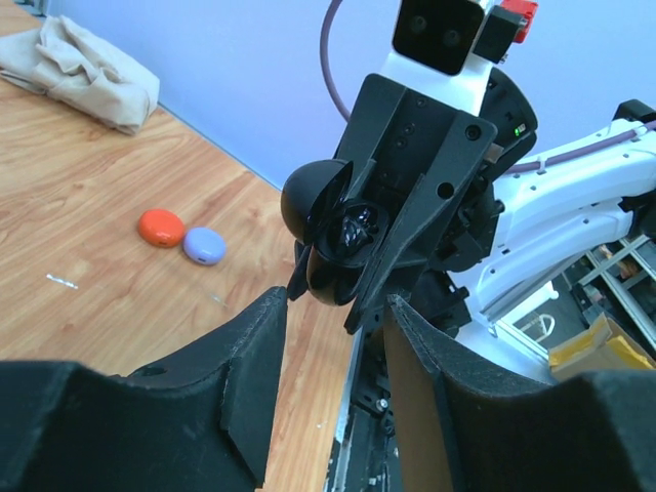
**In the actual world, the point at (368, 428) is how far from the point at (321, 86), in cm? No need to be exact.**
Roughly 54 cm

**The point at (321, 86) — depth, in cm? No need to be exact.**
Roughly 68 cm

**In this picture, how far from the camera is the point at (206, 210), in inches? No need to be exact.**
Roughly 21 in

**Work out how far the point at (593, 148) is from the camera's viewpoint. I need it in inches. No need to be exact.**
Roughly 14 in

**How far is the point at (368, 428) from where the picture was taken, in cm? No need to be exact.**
Roughly 44 cm

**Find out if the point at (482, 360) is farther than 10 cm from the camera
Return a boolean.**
False

